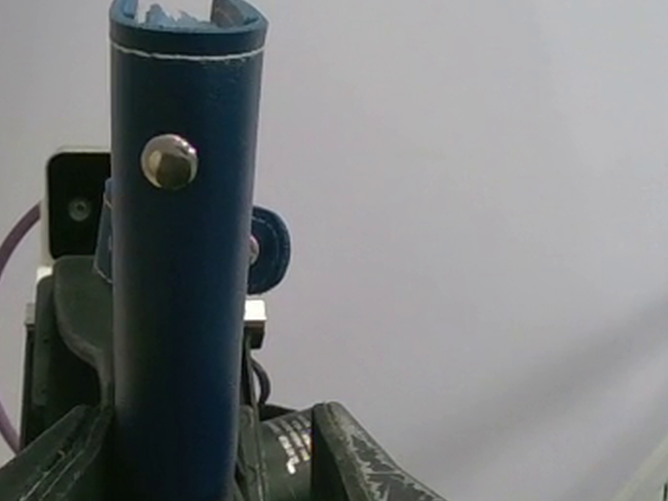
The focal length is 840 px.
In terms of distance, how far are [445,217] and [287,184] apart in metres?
0.146

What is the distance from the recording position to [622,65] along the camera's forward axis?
77.7cm

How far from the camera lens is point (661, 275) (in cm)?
80.5

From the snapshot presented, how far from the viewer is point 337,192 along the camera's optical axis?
756 mm

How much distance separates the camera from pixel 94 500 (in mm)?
116

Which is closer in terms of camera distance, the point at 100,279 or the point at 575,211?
the point at 100,279

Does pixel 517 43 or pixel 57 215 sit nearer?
pixel 57 215

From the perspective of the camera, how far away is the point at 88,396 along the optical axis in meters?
0.238

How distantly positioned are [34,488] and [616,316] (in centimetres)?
76.8

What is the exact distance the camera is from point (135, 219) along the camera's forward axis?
3.59 inches

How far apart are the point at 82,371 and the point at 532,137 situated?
60.5cm

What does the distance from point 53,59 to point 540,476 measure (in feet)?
1.924

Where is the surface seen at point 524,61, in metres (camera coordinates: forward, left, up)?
(0.766, -0.167, 0.167)

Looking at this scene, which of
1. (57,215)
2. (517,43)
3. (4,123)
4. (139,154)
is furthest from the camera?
(517,43)

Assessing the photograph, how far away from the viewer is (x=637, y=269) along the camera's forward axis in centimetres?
80.1

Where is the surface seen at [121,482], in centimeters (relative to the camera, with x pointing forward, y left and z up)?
(11.8, 3.1, -3.4)

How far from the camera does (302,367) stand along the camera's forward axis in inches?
30.25

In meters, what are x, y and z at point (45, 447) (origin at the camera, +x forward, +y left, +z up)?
(0.112, 0.040, -0.027)

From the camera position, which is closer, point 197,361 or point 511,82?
point 197,361

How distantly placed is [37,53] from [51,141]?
7.4 centimetres

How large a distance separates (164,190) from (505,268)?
2.346 feet

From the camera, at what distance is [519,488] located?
2.654 ft

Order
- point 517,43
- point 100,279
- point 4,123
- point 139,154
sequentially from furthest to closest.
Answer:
point 517,43 > point 4,123 > point 100,279 > point 139,154
